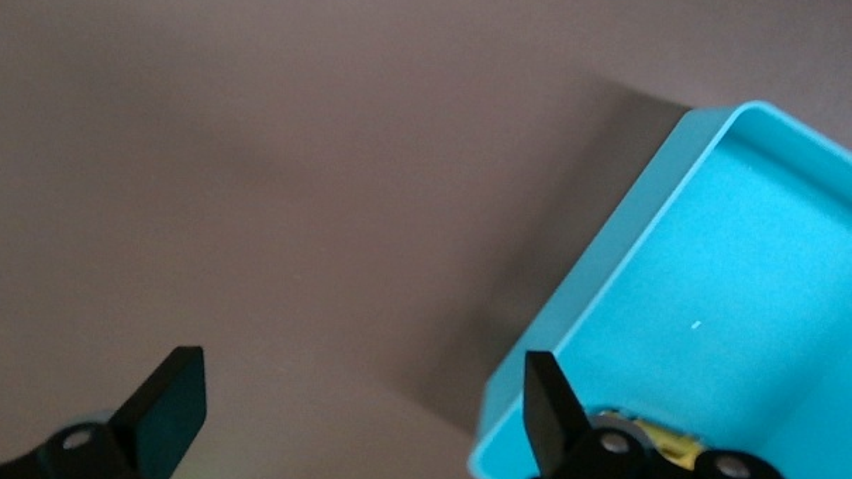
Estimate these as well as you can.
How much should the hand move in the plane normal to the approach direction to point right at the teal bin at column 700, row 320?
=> 0.257 m to the right; 0.101 m down
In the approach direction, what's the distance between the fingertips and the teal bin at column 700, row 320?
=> 0.269 m
